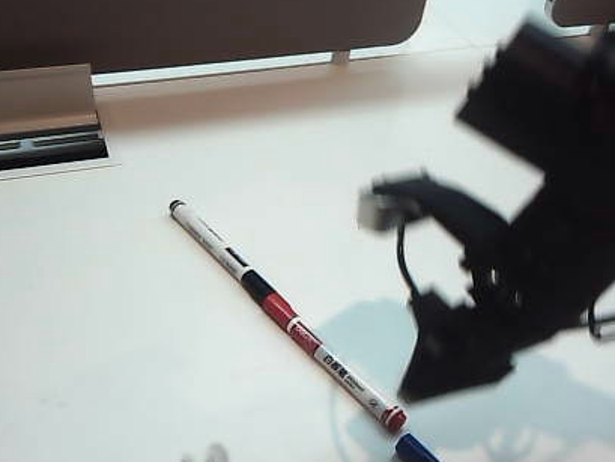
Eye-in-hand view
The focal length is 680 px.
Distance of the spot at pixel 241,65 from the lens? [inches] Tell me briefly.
Maybe 33.9 in.
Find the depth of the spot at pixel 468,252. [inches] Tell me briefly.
About 15.5 in from the camera.
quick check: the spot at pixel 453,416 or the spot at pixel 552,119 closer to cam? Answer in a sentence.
Pretty sure it's the spot at pixel 552,119.
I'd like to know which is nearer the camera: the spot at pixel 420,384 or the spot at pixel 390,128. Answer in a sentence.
The spot at pixel 420,384 is in front.
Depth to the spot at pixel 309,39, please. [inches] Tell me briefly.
Estimated at 32.8 in.
